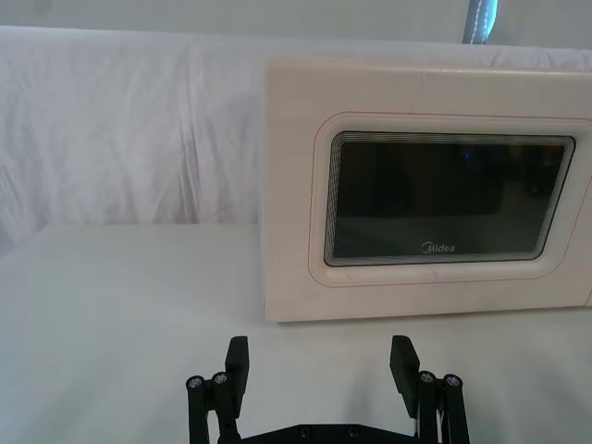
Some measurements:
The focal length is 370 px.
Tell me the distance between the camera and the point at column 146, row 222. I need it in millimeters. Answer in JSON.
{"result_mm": 683}
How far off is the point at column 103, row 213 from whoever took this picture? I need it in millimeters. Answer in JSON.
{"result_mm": 669}
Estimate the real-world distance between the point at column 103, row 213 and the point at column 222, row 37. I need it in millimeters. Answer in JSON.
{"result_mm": 378}
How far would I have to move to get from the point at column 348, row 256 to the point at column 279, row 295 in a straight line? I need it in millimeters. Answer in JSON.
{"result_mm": 75}
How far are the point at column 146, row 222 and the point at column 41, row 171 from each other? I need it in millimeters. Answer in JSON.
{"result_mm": 194}
